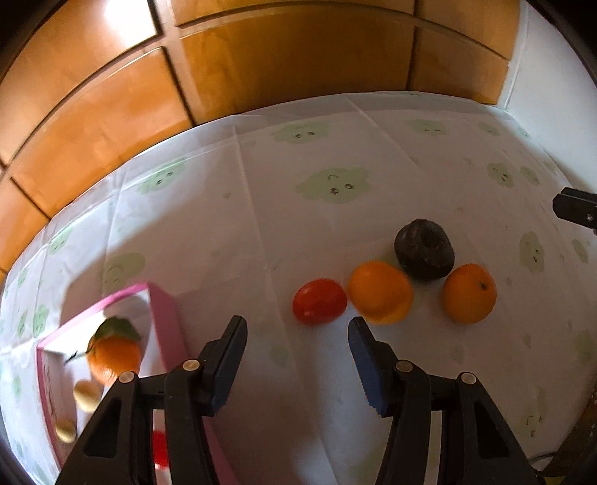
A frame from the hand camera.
1. For this image, determine the depth of the dark round fruit at pixel (424, 249).
A: 8.0 centimeters
B: 13.1 centimeters
C: 4.9 centimeters
B: 13.1 centimeters
2. distance camera the red tomato at pixel (319, 301)
A: 6.1 centimeters
B: 12.3 centimeters
C: 25.0 centimeters
B: 12.3 centimeters
3. Depth of the spot at (427, 285) from the viewer?
A: 24.5 centimeters
B: 42.3 centimeters
C: 8.2 centimeters
D: 14.2 centimeters
D: 14.2 centimeters
4. Depth to the pink-rimmed box at pixel (163, 317), please.
A: 5.4 centimeters
B: 11.8 centimeters
B: 11.8 centimeters
5. What's the length of the vector from the spot at (430, 104) to the red tomato at pixel (319, 301)?
A: 81.1 centimeters
B: 40.1 centimeters
C: 19.9 centimeters
D: 163.7 centimeters
B: 40.1 centimeters
